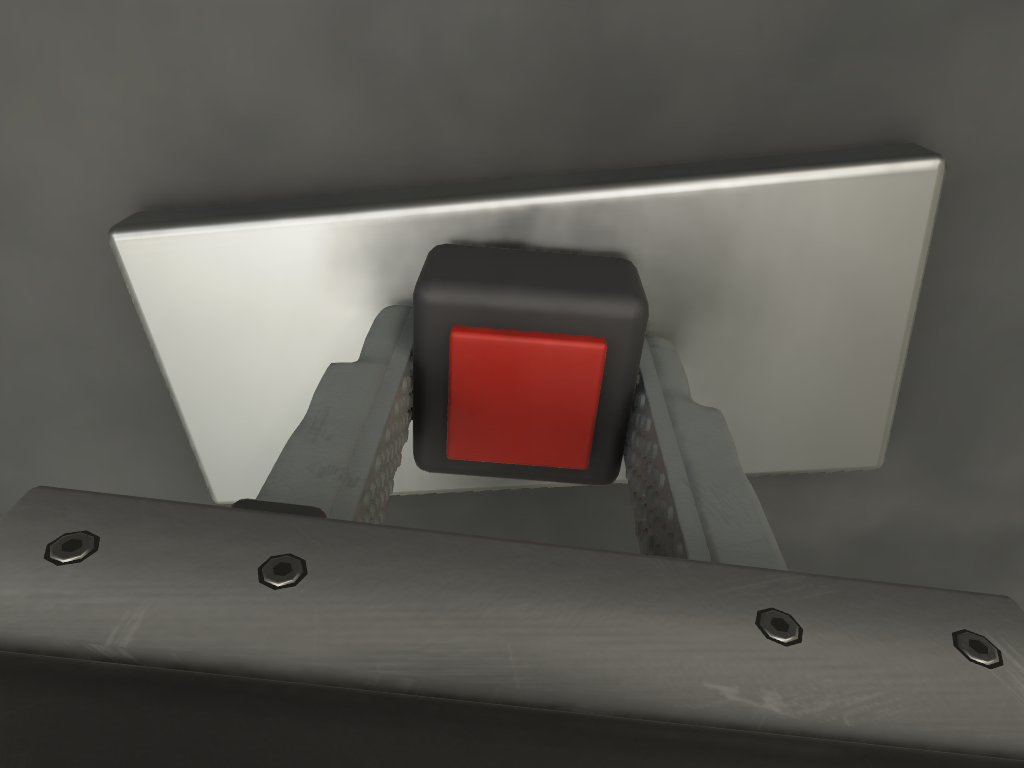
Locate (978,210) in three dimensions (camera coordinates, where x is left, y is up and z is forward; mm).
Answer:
(-106, 40, 159)

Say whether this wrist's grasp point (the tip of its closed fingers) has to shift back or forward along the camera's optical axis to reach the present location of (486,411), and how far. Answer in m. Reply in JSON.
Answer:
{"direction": "back", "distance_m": 0.027}

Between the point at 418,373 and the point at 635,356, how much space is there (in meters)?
0.042

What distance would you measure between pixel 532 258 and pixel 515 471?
44 mm

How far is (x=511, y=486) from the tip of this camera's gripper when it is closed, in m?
0.040

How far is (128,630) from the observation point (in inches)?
2.43

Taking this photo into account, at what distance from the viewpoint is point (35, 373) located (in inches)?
7.49

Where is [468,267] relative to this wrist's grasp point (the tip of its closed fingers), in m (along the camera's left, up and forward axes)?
(0.011, 0.017, -0.028)

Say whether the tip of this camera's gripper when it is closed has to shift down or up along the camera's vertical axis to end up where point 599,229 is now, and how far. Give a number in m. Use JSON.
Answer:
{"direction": "up", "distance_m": 0.027}

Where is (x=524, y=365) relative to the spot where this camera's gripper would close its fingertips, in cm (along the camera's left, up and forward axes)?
(0.0, -0.2, -3.2)

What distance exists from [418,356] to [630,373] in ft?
0.135

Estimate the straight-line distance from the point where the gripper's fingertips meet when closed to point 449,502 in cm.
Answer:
6.4

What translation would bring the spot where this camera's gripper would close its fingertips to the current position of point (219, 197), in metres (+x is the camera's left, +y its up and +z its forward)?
(0.071, 0.038, 0.000)

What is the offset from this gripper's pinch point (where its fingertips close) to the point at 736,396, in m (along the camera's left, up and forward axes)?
(-0.052, -0.009, 0.005)

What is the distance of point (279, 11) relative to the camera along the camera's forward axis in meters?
0.144

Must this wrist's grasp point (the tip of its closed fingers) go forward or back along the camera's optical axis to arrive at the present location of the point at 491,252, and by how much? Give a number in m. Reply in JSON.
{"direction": "back", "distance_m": 0.020}

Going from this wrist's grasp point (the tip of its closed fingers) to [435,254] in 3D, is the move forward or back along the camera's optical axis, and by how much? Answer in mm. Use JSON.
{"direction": "back", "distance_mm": 22}

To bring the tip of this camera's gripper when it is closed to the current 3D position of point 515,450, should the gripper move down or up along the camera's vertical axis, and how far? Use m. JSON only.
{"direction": "down", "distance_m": 0.019}

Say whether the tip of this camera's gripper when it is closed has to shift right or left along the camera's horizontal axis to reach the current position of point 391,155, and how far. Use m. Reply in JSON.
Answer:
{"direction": "left", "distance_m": 0.030}

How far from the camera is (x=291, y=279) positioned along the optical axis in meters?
0.158
